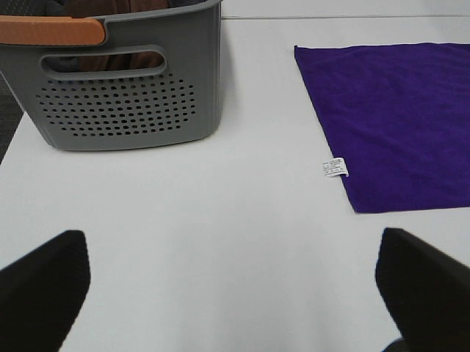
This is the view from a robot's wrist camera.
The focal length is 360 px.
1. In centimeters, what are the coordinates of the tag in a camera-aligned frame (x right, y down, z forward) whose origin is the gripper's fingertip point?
(12.8, -2.2, 33.4)
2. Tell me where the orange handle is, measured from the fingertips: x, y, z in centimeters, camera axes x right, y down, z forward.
(-15.6, -14.2, 19.4)
